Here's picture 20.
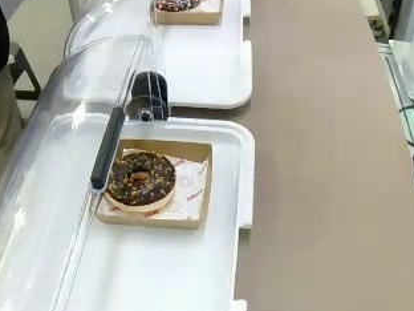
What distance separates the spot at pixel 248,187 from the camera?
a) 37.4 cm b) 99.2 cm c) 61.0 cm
c)
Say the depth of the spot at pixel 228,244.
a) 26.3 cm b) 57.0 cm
b)
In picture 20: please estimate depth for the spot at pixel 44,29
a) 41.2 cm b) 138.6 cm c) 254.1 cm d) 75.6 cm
c)
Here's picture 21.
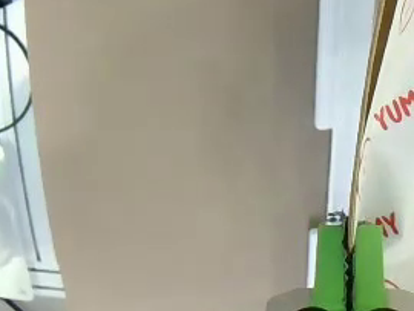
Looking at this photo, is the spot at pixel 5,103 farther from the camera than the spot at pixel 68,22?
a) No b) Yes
b)
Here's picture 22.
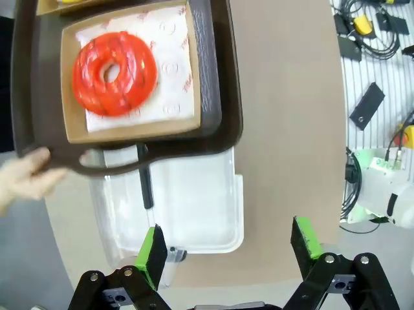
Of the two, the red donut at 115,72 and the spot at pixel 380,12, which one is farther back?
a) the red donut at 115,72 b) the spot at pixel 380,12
b)
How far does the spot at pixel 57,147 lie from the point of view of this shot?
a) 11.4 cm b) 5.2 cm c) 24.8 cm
c)
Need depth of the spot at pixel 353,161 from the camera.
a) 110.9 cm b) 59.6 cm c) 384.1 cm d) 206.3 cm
b)
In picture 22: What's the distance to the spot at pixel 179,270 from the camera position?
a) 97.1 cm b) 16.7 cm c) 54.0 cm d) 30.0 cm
c)
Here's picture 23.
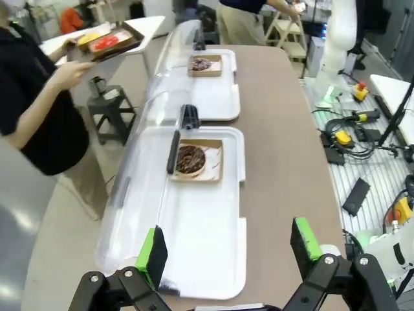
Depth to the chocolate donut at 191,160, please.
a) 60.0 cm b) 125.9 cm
a)
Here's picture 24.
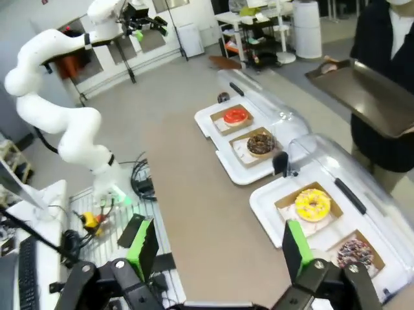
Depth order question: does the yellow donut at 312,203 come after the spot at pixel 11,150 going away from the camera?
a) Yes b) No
b)
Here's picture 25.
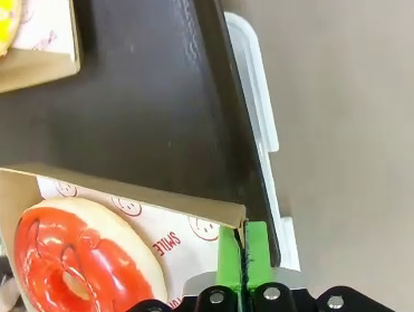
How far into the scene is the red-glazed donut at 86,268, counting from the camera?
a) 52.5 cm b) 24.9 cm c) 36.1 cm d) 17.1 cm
d)
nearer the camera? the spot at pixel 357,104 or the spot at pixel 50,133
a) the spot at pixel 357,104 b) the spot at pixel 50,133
b)
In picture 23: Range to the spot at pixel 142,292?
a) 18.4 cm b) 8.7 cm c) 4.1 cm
b)
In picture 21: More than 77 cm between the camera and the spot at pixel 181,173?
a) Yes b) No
b)
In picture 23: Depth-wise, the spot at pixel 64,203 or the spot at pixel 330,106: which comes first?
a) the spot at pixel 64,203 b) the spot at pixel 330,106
b)
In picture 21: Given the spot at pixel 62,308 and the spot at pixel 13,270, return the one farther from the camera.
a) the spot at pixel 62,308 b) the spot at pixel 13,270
a)
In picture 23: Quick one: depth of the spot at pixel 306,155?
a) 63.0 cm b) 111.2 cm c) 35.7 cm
a)
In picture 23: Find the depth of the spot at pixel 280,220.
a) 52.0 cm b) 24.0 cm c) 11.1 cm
a)
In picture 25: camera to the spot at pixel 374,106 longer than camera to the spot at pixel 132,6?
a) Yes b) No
a)
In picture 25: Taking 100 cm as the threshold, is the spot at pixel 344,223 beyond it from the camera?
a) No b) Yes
a)
